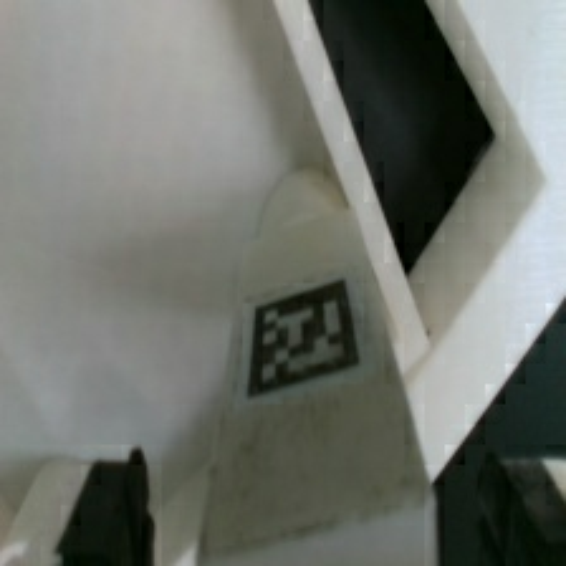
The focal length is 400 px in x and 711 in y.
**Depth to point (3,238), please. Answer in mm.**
136

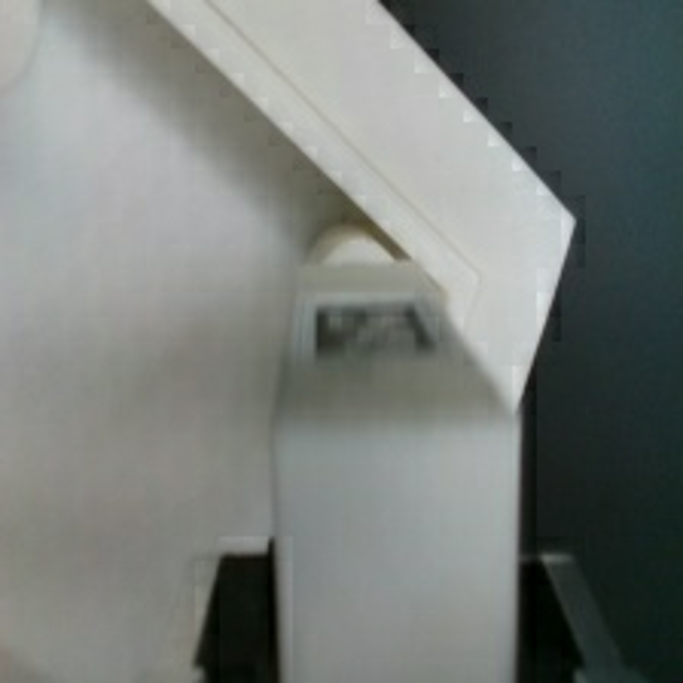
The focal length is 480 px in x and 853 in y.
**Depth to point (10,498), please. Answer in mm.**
145

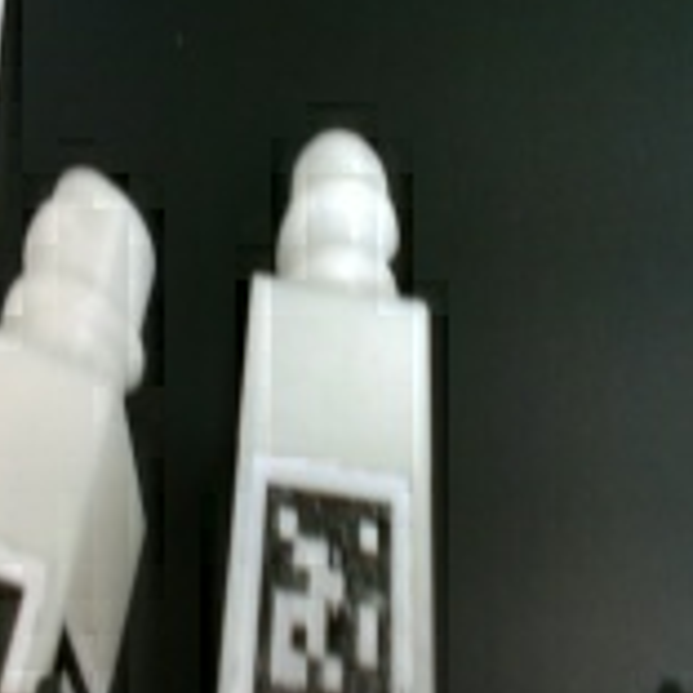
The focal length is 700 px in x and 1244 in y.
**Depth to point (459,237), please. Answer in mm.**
167

